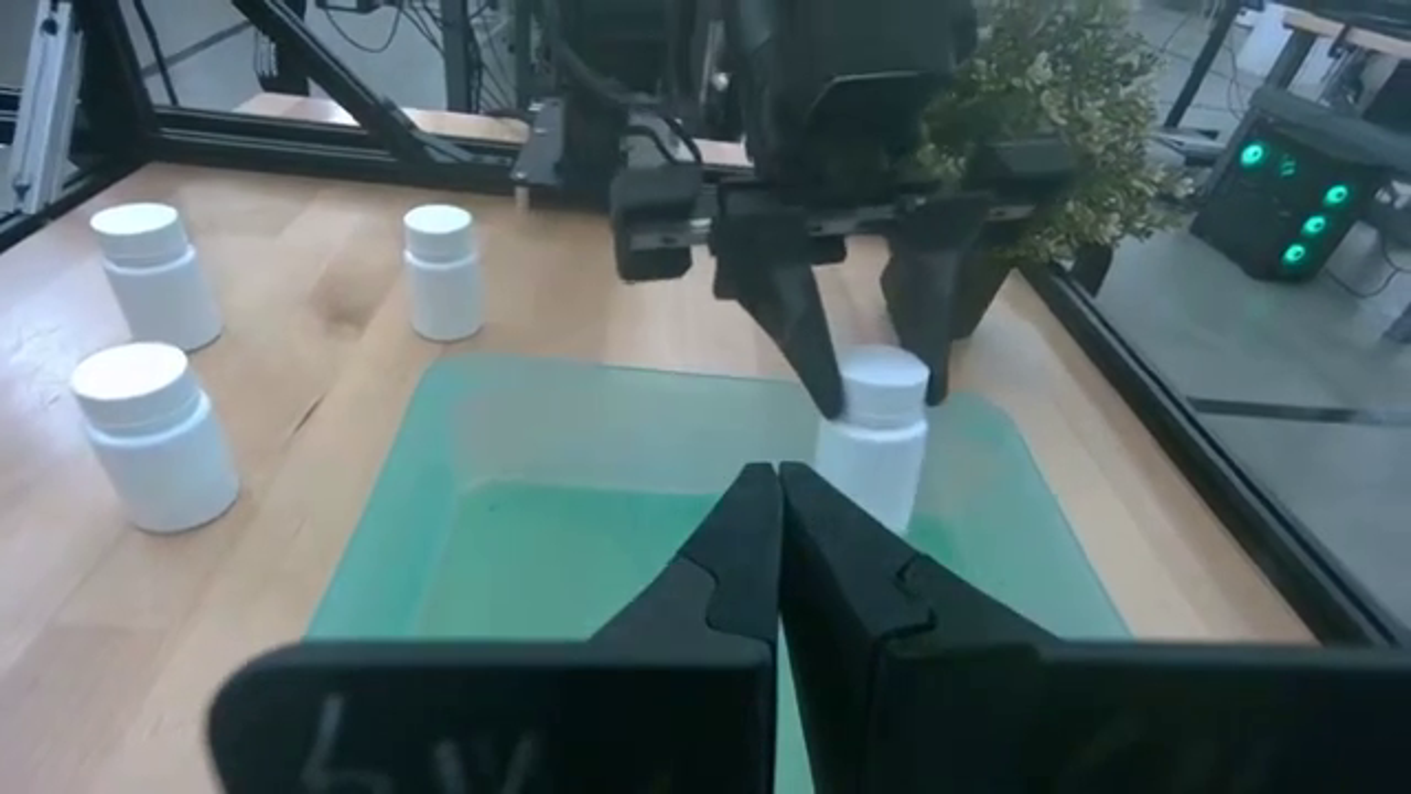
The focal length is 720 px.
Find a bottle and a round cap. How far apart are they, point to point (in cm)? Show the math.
Bottle: pixel (144, 404), depth ≈ 26.1 cm
Round cap: pixel (885, 373), depth ≈ 25.8 cm
Gap across the image ≈ 26.9 cm
Depth gap = 26.1 - 25.8 = 0.3 cm
Total distance = sqrt(gap across the image^2 + depth gap^2) = sqrt(26.9^2 + 0.3^2) = 26.9 cm
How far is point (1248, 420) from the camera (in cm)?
210.7
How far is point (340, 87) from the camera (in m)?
0.53
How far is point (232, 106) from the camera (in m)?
0.62
